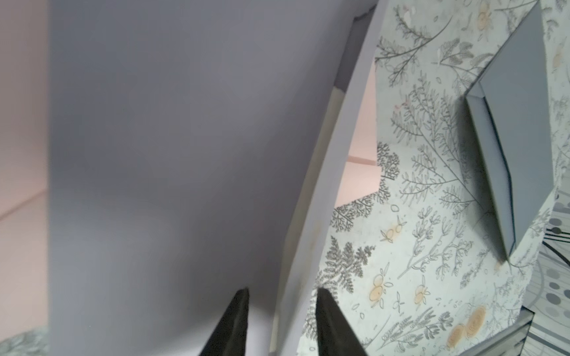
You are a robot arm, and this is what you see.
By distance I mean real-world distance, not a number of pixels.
- straight-line distance the spot at pixel x=275, y=43 to the spot at pixel x=42, y=39: 7.3 centimetres.
- the spot at pixel x=201, y=43 vs the spot at pixel x=504, y=153 nearer: The spot at pixel x=201, y=43.
- the spot at pixel x=24, y=321 camera distance: 7.7 centimetres.
- the spot at pixel x=42, y=39 range from camera: 6.4 centimetres.
- the spot at pixel x=113, y=85 observed depth: 6.8 centimetres.
- distance between the spot at pixel x=24, y=321 and the spot at pixel x=504, y=153: 32.1 centimetres.
- camera range to the spot at pixel x=186, y=217: 8.4 centimetres.
